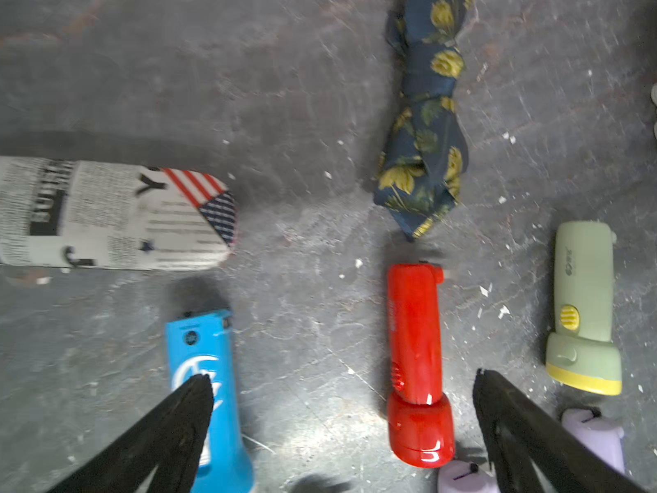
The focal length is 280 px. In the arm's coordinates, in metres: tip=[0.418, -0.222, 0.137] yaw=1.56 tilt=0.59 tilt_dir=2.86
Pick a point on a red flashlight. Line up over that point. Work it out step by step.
Red flashlight: pixel (416, 362)
Going straight down, the gripper lands at: (318, 322)
Offset right in the picture ≈ 0.062 m
Offset up in the picture ≈ -0.019 m
Picture right, in the arm's axes = (cos(yaw), sin(yaw)) = (cos(1.56), sin(1.56)) = (0.011, 1.000)
Picture up, in the arm's axes = (-sin(yaw), cos(yaw)) = (-1.000, 0.011)
Move = offset right × picture right + offset up × picture up = 0.062 × (0.011, 1.000) + (-0.019) × (-1.000, 0.011) = (0.020, 0.062) m
Target = tip + move = (0.418, -0.222) + (0.020, 0.062) = (0.438, -0.160) m
Length of the move = √(0.020² + 0.062²) = 0.065 m
Lined up to begin with (within 0.02 m)? 0.065 ≥ 0.02, so no
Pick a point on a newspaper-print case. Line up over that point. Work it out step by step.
Newspaper-print case: pixel (99, 213)
Going straight down, the gripper lands at: (318, 322)
Offset right in the picture ≈ -0.127 m
Offset up in the picture ≈ 0.068 m
Picture right, in the arm's axes = (cos(yaw), sin(yaw)) = (cos(1.56), sin(1.56)) = (0.011, 1.000)
Picture up, in the arm's axes = (-sin(yaw), cos(yaw)) = (-1.000, 0.011)
Move = offset right × picture right + offset up × picture up = -0.127 × (0.011, 1.000) + 0.068 × (-1.000, 0.011) = (-0.069, -0.126) m
Target = tip + move = (0.418, -0.222) + (-0.069, -0.126) = (0.349, -0.348) m
Length of the move = √((-0.069)² + (-0.126)²) = 0.144 m
Lined up to begin with (within 0.02 m)? 0.144 ≥ 0.02, so no
